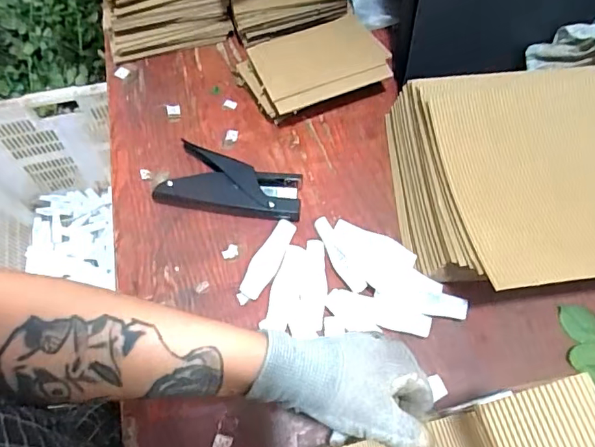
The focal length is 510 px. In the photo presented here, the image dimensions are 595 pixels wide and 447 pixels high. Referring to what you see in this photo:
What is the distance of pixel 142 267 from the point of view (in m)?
0.520

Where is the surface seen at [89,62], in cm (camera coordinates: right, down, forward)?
(-62.7, -48.6, 154.3)

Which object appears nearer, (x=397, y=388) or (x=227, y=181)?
(x=397, y=388)

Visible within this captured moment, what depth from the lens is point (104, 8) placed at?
585 millimetres

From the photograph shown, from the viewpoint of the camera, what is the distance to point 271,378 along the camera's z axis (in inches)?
12.54

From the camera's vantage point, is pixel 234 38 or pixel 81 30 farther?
pixel 81 30

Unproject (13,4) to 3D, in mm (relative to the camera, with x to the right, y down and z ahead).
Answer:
(-898, -691, 1618)

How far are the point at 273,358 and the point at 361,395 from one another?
61 mm

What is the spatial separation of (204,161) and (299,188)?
0.362 ft

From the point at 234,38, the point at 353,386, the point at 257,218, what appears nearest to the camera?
the point at 353,386

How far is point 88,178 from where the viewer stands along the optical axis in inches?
56.73

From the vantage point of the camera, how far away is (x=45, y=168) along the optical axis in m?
1.373

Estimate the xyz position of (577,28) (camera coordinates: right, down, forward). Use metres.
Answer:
(0.312, -0.217, 0.562)

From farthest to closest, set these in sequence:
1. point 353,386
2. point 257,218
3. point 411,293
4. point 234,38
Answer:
point 234,38
point 257,218
point 411,293
point 353,386

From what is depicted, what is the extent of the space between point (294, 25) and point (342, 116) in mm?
132

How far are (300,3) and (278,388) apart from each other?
18.55 inches

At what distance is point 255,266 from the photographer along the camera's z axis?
0.517 m

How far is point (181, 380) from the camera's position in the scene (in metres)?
0.322

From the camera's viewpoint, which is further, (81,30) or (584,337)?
(81,30)

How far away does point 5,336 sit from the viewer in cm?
29.8

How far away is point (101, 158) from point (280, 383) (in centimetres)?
121.4

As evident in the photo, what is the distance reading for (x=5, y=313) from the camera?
0.303m

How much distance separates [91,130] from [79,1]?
62.0 centimetres
